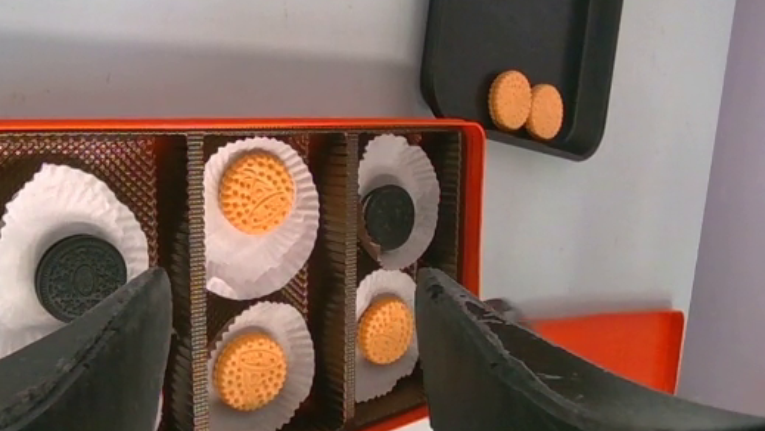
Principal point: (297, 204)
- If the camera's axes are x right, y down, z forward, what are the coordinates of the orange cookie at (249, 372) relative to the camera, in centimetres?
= -3.0, 10.3, 39.0
